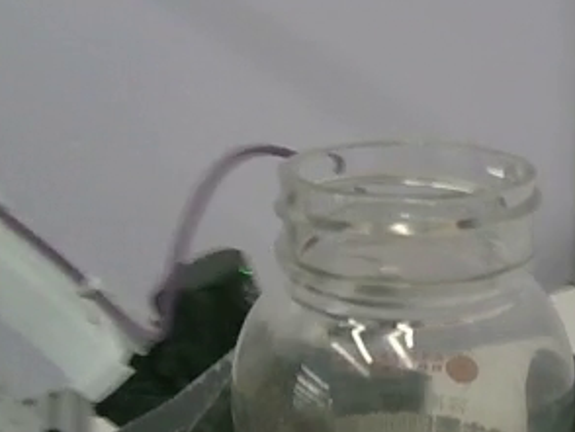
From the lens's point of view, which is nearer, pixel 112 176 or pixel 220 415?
pixel 220 415

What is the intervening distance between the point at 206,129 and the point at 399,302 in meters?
0.84

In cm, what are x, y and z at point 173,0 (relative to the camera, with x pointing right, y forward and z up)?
(-11.8, 85.5, 22.8)

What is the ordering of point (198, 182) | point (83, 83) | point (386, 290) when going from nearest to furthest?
1. point (386, 290)
2. point (83, 83)
3. point (198, 182)

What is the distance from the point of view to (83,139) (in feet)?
2.92

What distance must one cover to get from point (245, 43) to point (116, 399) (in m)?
0.47

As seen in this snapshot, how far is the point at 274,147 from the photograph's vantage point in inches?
37.19

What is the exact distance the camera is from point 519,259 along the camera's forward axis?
94mm

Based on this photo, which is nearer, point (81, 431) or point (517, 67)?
point (81, 431)

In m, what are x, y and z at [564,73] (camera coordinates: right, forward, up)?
(0.373, 0.998, 0.194)

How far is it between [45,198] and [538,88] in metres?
0.63

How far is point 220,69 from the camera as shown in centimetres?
89.5

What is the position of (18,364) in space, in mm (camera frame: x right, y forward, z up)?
(-323, 976, -182)

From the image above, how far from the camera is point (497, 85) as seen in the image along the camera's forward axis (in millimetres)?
981

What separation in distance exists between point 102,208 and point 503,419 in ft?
2.85

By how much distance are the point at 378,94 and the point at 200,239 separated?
283 millimetres

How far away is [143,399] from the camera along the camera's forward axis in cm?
56.0

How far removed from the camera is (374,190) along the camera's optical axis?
0.10 meters

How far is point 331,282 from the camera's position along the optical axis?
0.305ft

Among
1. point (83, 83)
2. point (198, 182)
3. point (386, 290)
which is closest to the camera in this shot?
point (386, 290)

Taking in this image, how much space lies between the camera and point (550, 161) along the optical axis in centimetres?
104.5

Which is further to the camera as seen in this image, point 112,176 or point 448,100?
point 448,100

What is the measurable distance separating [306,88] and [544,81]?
0.33 m
